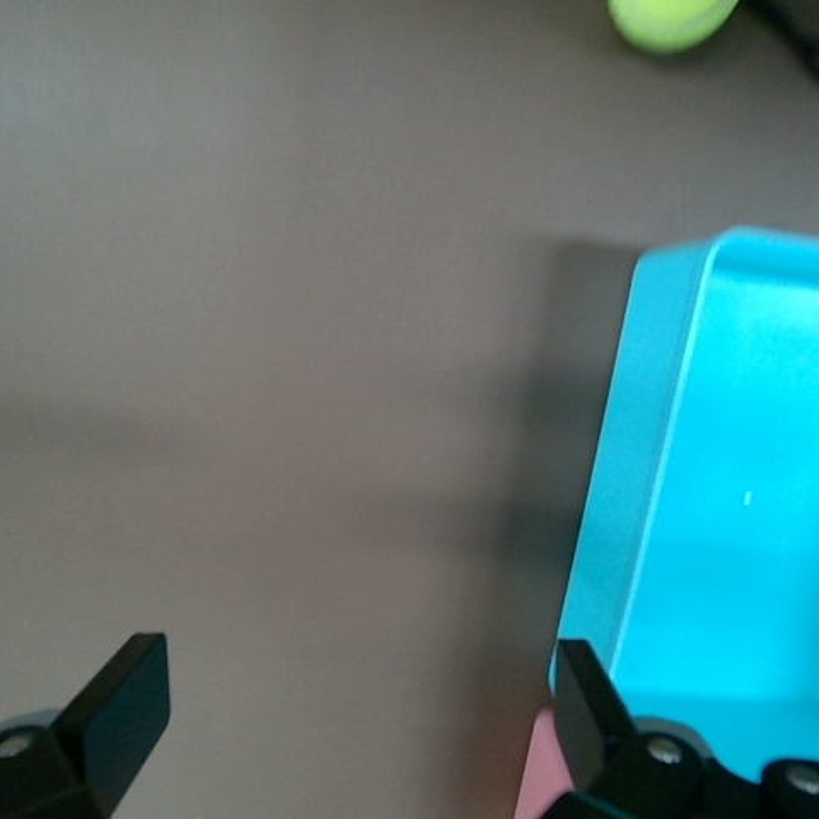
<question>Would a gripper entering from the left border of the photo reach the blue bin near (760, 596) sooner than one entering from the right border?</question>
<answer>no</answer>
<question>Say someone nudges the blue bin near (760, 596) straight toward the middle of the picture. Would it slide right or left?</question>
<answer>left</answer>
